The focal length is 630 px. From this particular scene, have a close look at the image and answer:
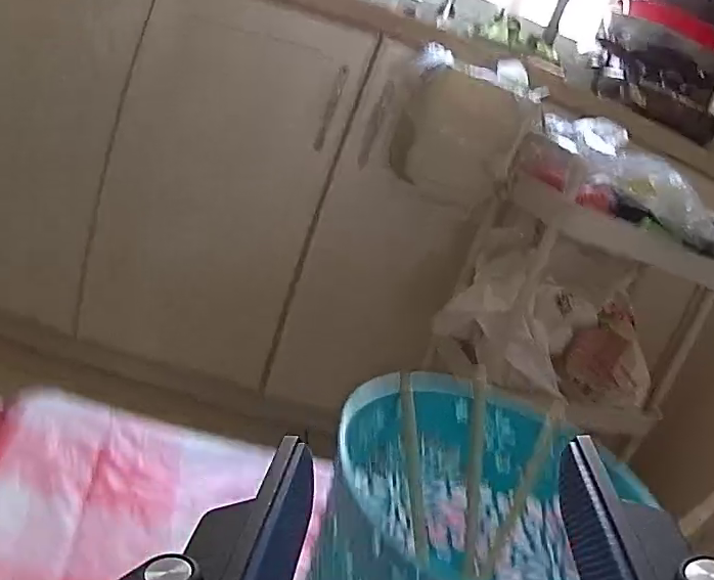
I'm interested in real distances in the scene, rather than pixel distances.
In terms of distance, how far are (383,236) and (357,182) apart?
0.10 metres

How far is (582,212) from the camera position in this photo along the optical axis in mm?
783

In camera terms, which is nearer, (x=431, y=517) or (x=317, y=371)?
(x=431, y=517)

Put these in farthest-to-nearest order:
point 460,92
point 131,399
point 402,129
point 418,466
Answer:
point 131,399
point 402,129
point 460,92
point 418,466

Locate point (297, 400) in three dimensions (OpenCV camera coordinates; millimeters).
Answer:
(-116, 210, 1192)

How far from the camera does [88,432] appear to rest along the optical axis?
1.268 feet

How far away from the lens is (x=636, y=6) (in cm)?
118.6

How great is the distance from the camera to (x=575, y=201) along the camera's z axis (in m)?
0.79

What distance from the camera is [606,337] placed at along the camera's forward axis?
1014mm

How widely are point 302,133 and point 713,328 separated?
32.70 inches

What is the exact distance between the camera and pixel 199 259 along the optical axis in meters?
1.08

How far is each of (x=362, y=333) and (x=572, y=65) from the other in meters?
0.89

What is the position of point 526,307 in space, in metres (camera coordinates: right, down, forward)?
(0.235, 0.024, 0.856)

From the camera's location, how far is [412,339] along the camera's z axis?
114.1 centimetres

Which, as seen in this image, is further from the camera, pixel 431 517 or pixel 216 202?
pixel 216 202

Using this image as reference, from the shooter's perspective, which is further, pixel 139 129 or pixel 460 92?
pixel 139 129

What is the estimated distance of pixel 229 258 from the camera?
1.08 m

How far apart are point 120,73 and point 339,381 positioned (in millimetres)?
677

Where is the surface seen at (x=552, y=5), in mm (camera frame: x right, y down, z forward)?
(471, -711, 1398)

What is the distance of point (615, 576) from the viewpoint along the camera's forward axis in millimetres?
79

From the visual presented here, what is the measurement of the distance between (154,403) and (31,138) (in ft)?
1.76

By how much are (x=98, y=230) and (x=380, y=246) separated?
500 millimetres

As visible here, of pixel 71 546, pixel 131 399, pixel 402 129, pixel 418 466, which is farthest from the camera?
pixel 131 399
